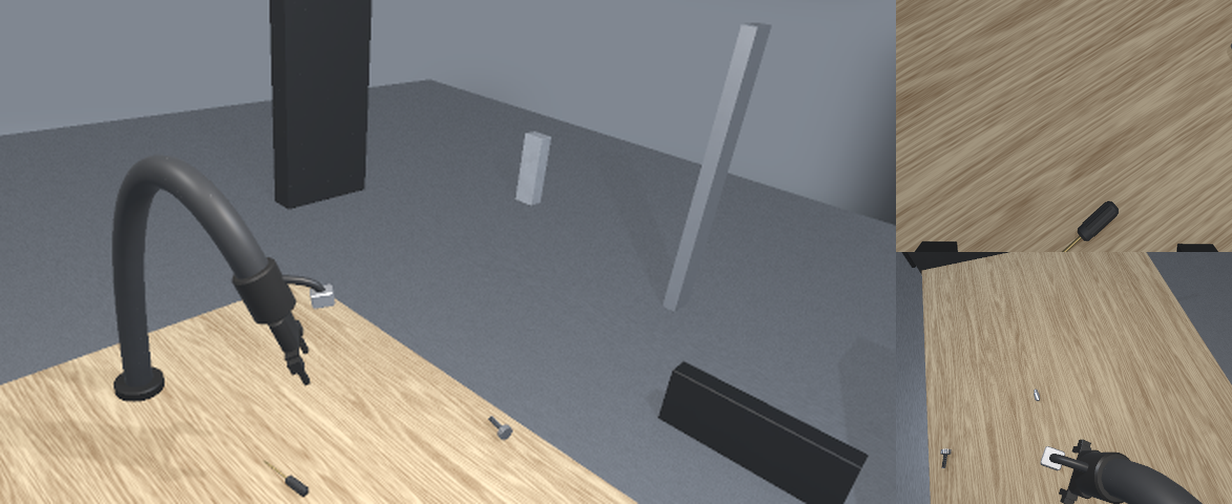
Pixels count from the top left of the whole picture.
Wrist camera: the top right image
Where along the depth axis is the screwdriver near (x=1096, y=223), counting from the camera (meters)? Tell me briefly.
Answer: Along the camera's viewing axis, the screwdriver near (x=1096, y=223) is 0.308 meters out.
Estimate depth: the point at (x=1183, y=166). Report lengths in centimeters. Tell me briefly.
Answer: The point at (x=1183, y=166) has a depth from the camera of 33.7 centimeters.
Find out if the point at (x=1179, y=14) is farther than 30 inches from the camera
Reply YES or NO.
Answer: NO.
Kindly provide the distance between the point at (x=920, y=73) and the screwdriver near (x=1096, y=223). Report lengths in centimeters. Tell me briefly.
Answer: The point at (x=920, y=73) and the screwdriver near (x=1096, y=223) sit about 24.6 centimeters from each other.
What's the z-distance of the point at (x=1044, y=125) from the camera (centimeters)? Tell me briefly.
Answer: The z-distance from the camera to the point at (x=1044, y=125) is 33.9 centimeters.
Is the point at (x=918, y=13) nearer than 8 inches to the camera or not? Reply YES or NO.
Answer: NO.
